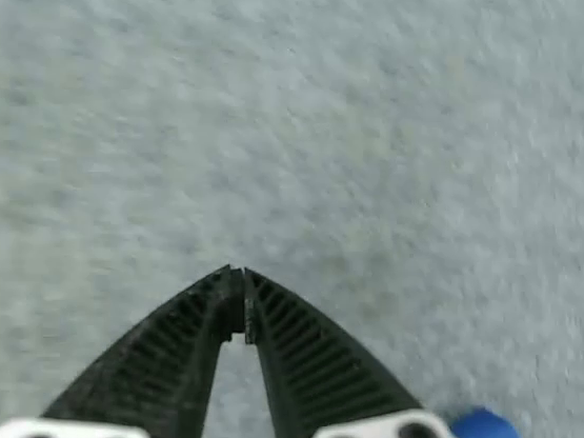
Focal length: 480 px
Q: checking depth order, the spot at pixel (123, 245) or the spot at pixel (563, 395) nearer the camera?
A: spot at pixel (123, 245)
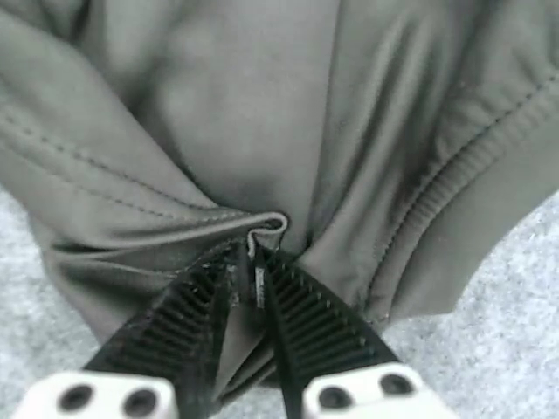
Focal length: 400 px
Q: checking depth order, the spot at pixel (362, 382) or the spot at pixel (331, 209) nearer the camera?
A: spot at pixel (362, 382)
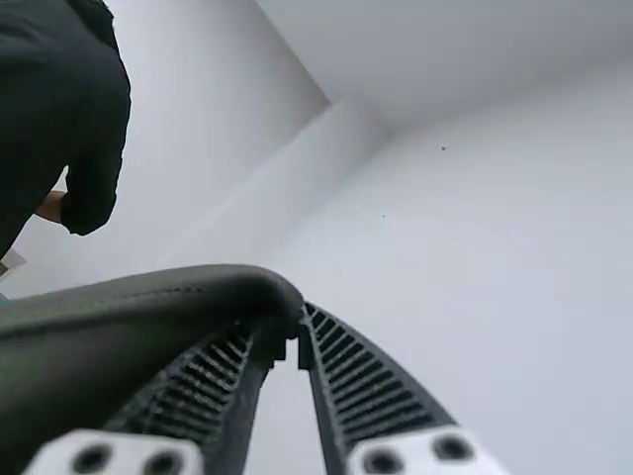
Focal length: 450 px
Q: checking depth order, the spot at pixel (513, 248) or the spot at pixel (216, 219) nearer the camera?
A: spot at pixel (513, 248)
